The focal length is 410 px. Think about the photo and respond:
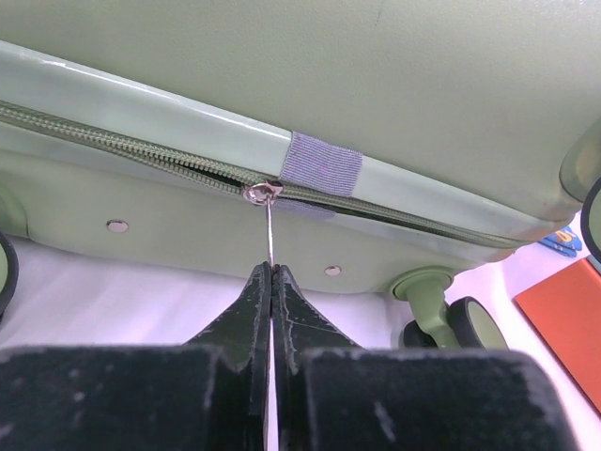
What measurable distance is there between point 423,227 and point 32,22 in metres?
0.18

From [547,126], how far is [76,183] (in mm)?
200

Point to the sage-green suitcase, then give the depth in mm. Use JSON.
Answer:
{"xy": [407, 85], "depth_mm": 151}

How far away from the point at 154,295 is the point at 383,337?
161mm

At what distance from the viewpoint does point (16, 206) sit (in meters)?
0.18

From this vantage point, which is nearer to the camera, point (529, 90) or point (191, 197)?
point (529, 90)

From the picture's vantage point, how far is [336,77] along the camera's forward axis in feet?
0.47

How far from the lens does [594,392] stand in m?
0.36

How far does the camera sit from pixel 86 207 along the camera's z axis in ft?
0.60

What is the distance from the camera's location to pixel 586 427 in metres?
0.34

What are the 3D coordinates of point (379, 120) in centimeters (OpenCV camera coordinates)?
(3.0, -4.0, 15.8)

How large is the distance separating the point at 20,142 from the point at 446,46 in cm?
15.6

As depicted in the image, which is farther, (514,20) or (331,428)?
(514,20)

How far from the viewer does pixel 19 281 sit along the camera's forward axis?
0.19 metres

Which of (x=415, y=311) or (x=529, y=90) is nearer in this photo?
(x=529, y=90)

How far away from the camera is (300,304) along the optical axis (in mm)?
102

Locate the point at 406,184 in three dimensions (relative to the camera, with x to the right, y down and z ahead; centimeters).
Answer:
(4.5, -1.7, 17.6)

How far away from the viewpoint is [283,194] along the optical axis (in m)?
0.17
